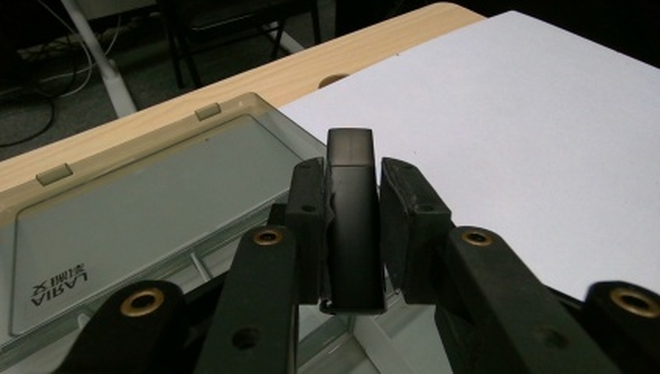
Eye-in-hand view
Q1. Could you figure out which of the open lid at pixel x=148, y=211 and the small black block at pixel x=354, y=218 is farther away?
A1. the open lid

Q2. Which object has the greater depth, the spot at x=125, y=58 or the spot at x=31, y=122?
A2. the spot at x=125, y=58

Q3. From where the camera sits, does the spot at x=143, y=176 lie nearer than the spot at x=38, y=315?
A3. no

Q4. What's the spatial distance between the small black block at pixel x=354, y=218 and the open lid at pixel x=148, y=211? A rough figure will do.
A4. approximately 7 inches

Q5. Which has the lower depth value, the spot at x=58, y=64 or the spot at x=122, y=187?
A5. the spot at x=122, y=187

Q6. How far does the spot at x=122, y=187 sit from the spot at x=58, y=64? A rough figure will do.
A6. approximately 67 inches

Q7. Based on this photo, what's the distance between the spot at x=31, y=122 and the spot at x=143, y=176? A rough figure will do.
A7. approximately 57 inches

